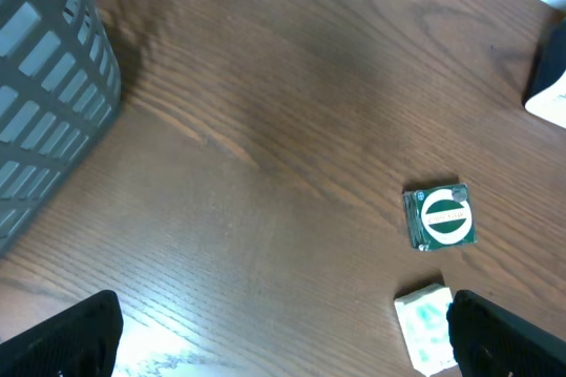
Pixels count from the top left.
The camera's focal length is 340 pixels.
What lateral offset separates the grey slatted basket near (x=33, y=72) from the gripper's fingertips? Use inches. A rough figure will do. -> left: 5 inches
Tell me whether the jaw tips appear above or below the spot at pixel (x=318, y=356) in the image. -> above
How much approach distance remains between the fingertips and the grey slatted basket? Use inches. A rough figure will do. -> 4 inches
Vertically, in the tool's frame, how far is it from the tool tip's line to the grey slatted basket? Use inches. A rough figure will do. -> up: 2 inches
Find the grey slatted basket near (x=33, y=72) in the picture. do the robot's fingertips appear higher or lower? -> lower
